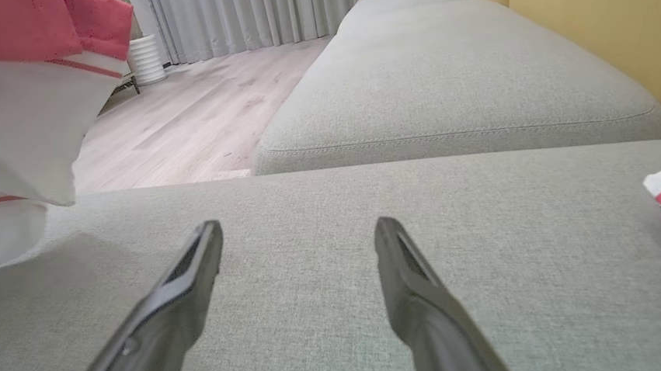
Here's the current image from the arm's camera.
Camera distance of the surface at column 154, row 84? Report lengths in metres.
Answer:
roughly 3.039m
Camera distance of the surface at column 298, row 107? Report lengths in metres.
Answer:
roughly 0.642m
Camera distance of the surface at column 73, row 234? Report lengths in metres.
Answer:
roughly 0.341m
